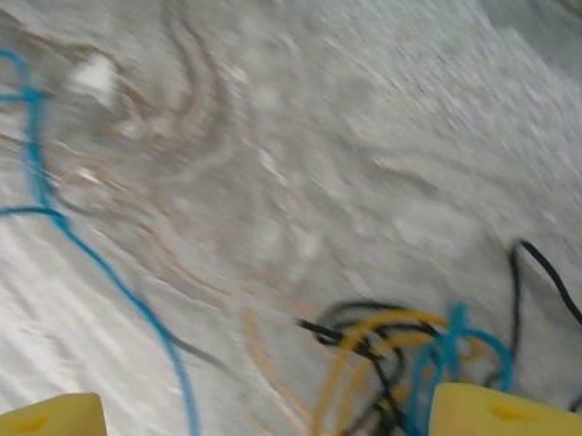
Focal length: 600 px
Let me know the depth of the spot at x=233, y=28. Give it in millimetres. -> Around 206 millimetres
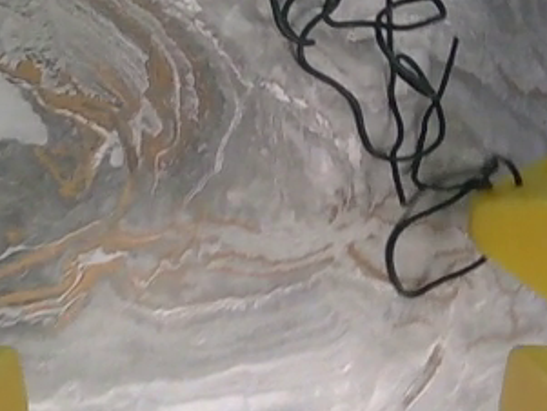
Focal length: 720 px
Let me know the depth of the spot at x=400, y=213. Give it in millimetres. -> Around 218 millimetres
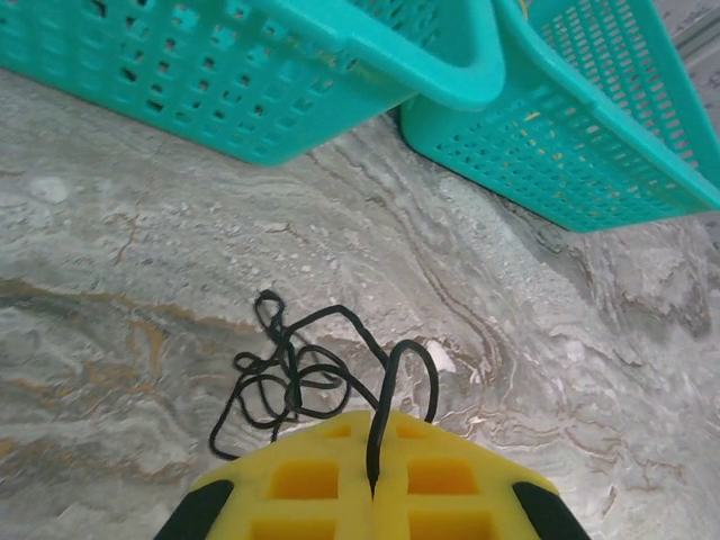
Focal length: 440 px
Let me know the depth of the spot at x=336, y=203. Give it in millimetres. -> Around 227 millimetres
